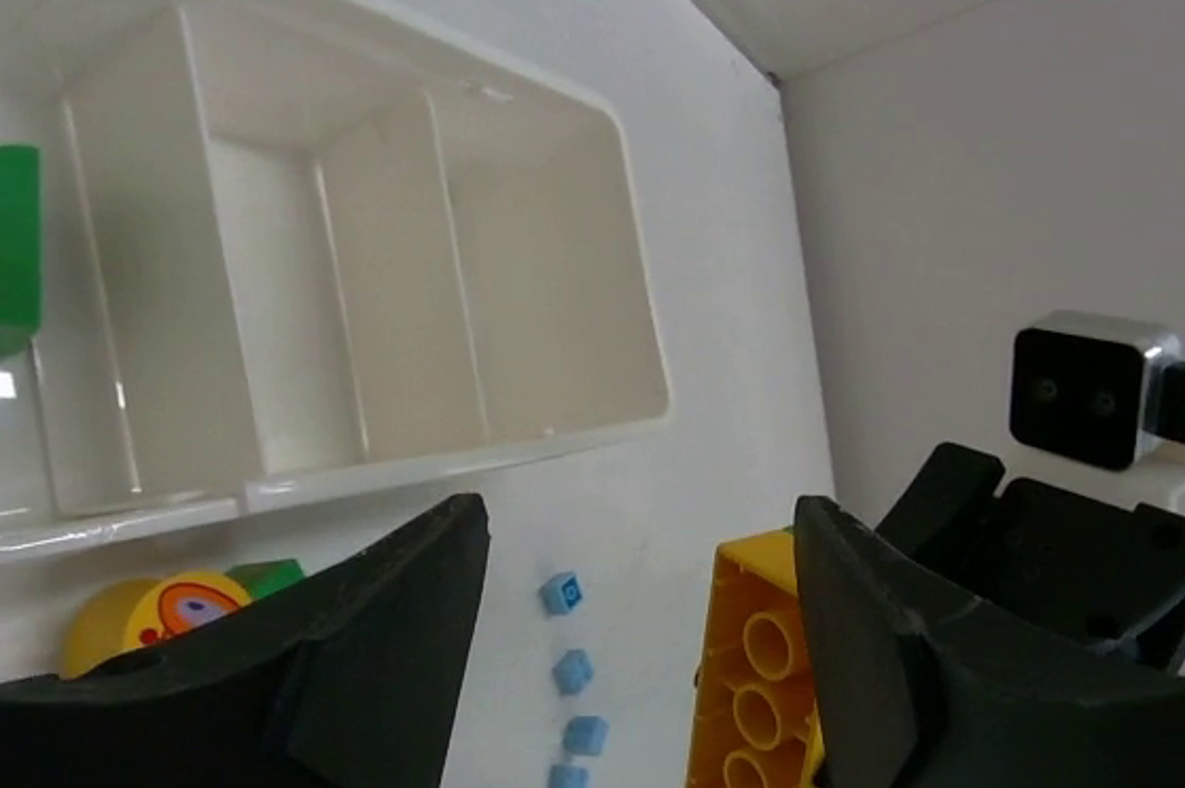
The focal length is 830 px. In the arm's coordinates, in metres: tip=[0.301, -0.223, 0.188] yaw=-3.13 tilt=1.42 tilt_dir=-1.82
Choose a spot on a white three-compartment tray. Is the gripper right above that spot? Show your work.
White three-compartment tray: at (346, 263)
Going straight down, the gripper lands at: (173, 595)
Error right in the picture: about 0.045 m
Error up in the picture: about 0.134 m
Picture right, in the arm's axes = (cos(yaw), sin(yaw)) = (cos(-3.13), sin(-3.13)) = (-1.000, -0.012)
Picture up, in the arm's axes = (-sin(yaw), cos(yaw)) = (0.012, -1.000)
Move = error right * picture right + error up * picture up = 0.045 * (-1.000, -0.012) + 0.134 * (0.012, -1.000) = (-0.043, -0.135) m
New position = tip + move = (0.301, -0.223) + (-0.043, -0.135) = (0.258, -0.358) m
Length of the move = sqrt((-0.043)^2 + (-0.135)^2) = 0.142 m
Lined up (within 0.02 m)? 0.142 >= 0.02, so no
